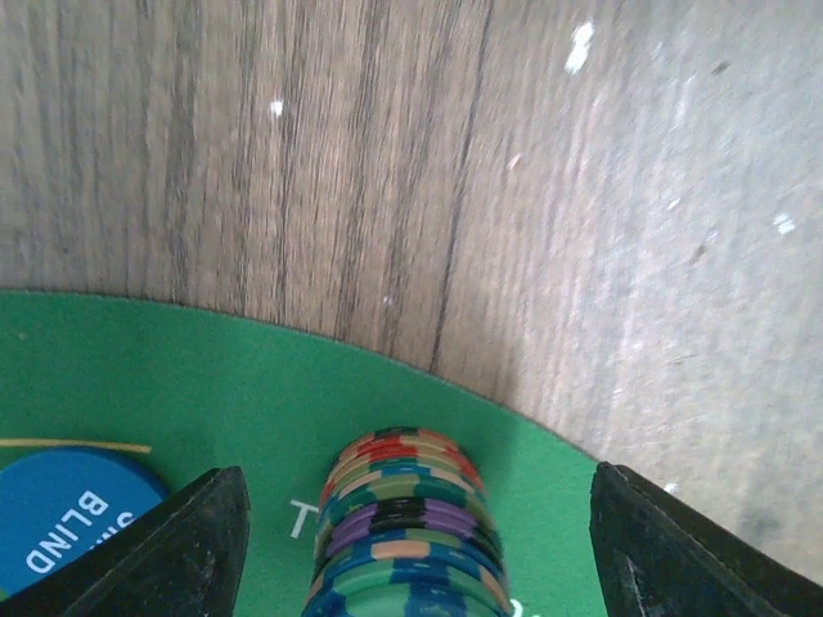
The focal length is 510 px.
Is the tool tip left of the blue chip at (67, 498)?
Nope.
